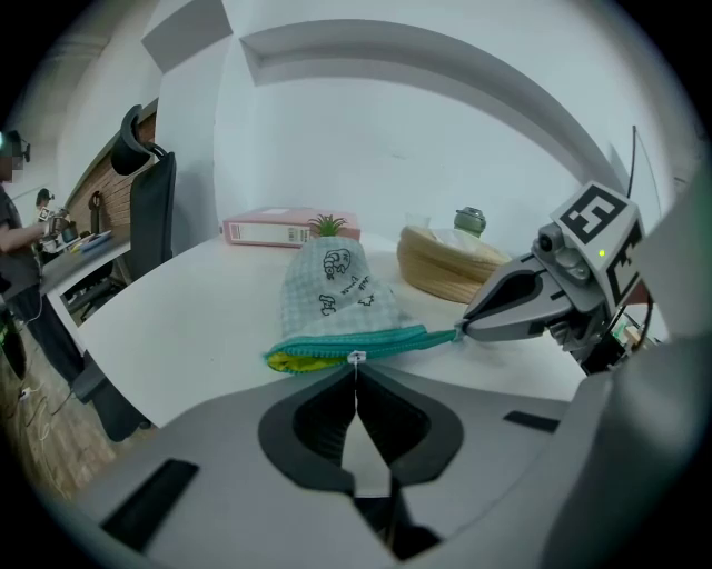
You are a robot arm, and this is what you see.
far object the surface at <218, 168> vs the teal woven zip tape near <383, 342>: The surface at <218, 168>.
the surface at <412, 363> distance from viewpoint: 15.0cm.
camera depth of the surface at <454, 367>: 14.8cm.
